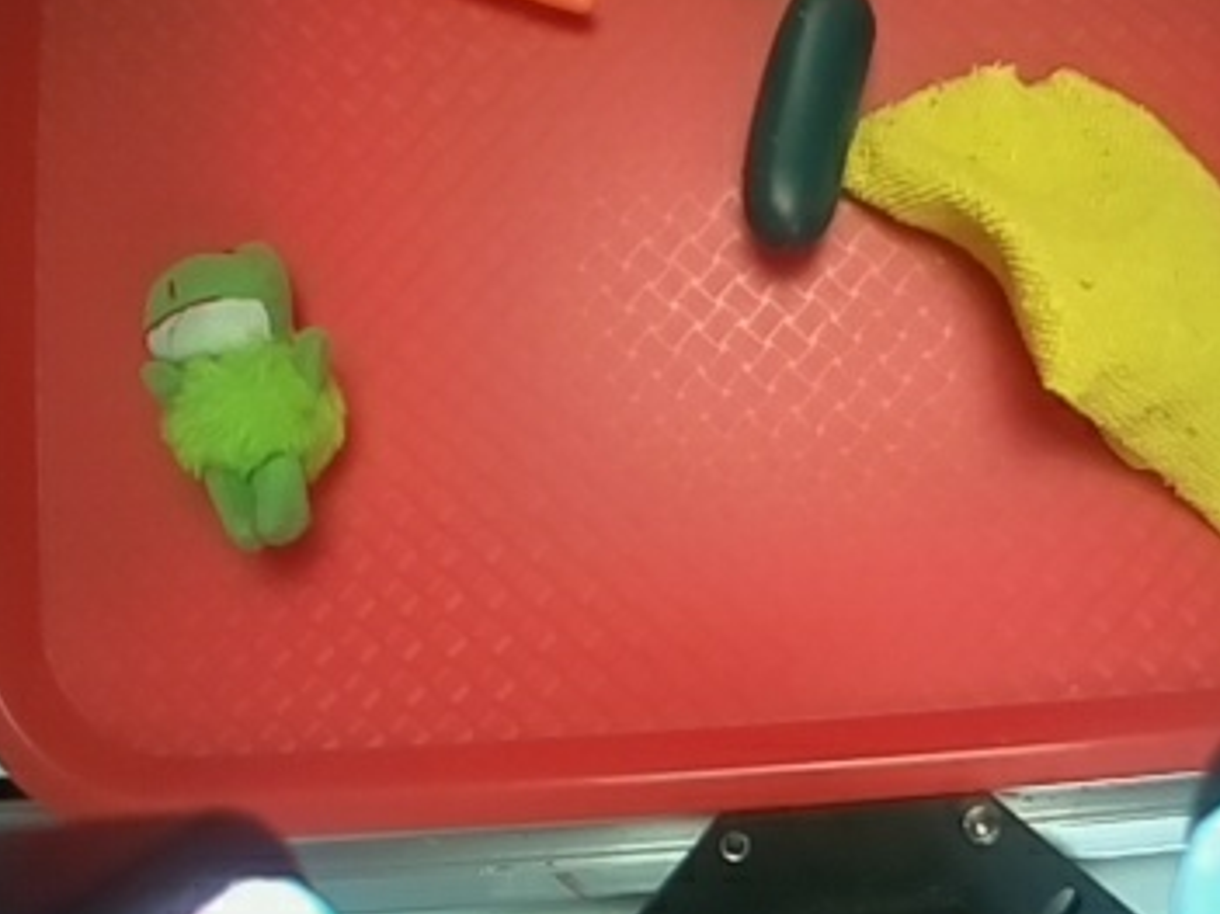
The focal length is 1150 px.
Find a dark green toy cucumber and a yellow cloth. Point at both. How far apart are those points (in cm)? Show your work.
Dark green toy cucumber: at (808, 109), depth ≈ 27.5 cm
Yellow cloth: at (1148, 311), depth ≈ 26.5 cm
Gap across the image ≈ 9.3 cm
Depth gap = 27.5 − 26.5 = 1.0 cm
Distance = √(gap across the image² + depth gap²) = √(9.3² + 1.0²) = 9.4 cm
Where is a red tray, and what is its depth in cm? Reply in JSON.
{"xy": [766, 745], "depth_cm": 27.5}
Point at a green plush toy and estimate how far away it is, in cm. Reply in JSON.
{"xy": [245, 390], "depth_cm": 25.9}
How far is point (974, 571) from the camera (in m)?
0.284
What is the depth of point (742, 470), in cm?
28.6
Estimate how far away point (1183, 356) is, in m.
0.266
